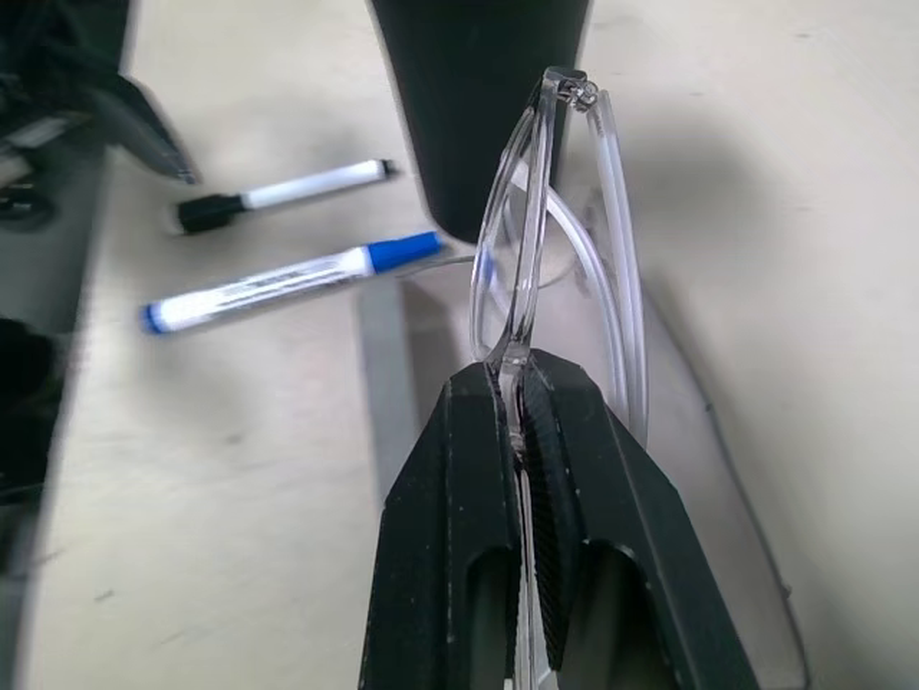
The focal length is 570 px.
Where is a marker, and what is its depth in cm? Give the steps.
Pixel: (180, 312)
Endpoints: (142, 323), (439, 238)
Size in the image = √((439 − 142)² + (323 − 238)²) = 309 px
True size ≈ 13.5 cm
Distance from the camera = focal length × true size ÷ size in the image = 570 × 13.5 ÷ 309 = 24.9 cm
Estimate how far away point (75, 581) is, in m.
0.194
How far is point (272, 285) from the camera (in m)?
0.242
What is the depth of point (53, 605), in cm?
19.0
